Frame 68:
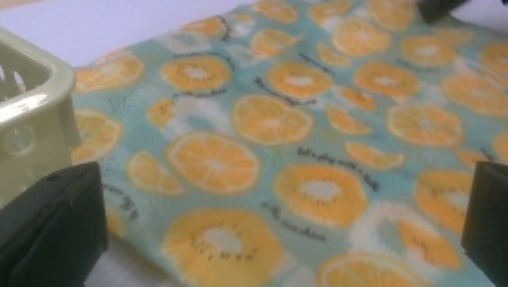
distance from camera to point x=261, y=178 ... 21.3cm.
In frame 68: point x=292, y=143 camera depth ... 23.8cm.
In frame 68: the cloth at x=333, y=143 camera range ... 24.1cm.
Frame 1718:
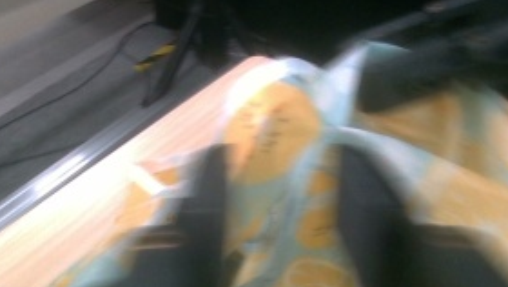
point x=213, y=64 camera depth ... 154.3cm.
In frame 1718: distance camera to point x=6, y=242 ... 39.1cm.
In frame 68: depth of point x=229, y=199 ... 19.9cm.
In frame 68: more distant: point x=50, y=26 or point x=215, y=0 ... Point x=215, y=0.
